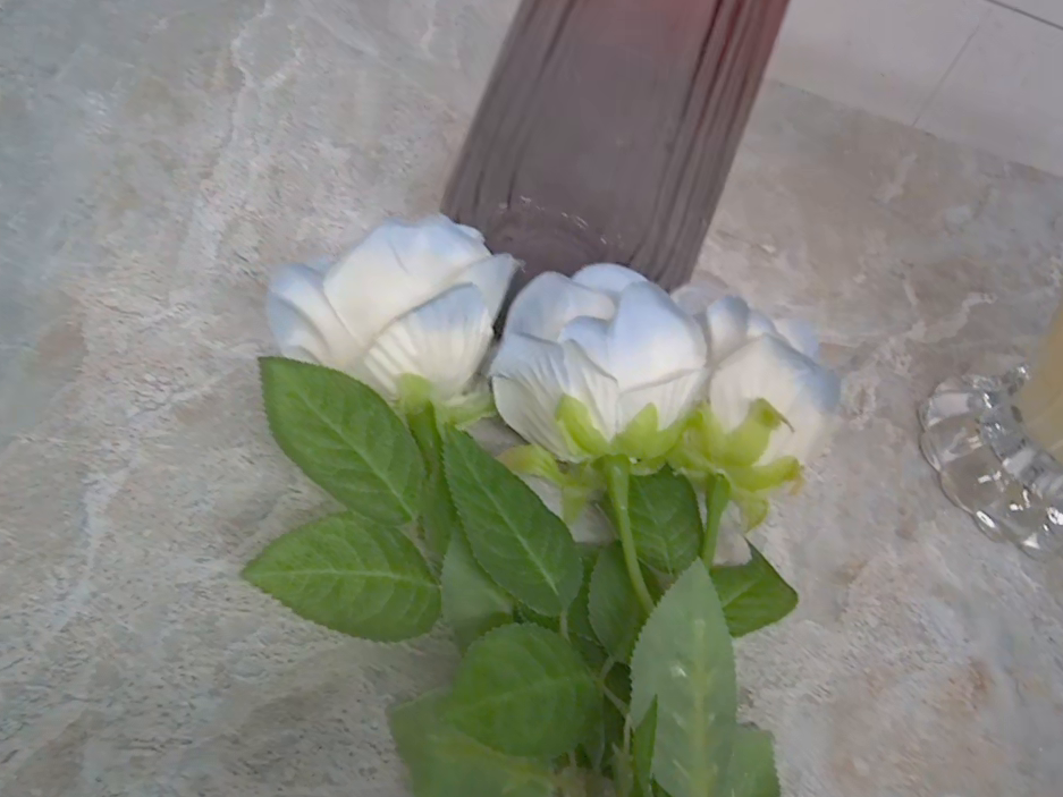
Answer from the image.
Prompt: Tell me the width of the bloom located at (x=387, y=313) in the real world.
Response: 5.6 centimeters, roughly.

